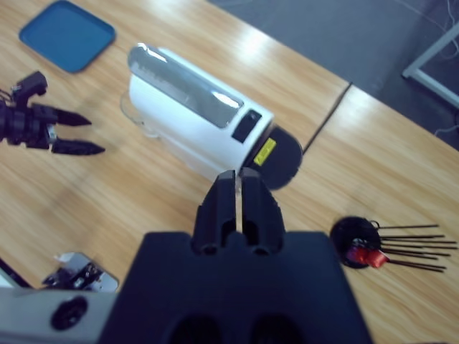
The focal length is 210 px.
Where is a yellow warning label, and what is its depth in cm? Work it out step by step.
Pixel: (270, 143)
Opposite edges: (256, 164), (273, 139)
Span in pixels = sqrt((273 - 256)^2 + (164 - 139)^2) = 30 px
Physical span ≈ 4.6 cm
Depth = focal length * physical span / span in pixels = 210 * 4.6 / 30 = 32.2 cm
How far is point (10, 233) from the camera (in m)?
0.42
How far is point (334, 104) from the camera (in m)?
0.53
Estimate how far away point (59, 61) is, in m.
0.52
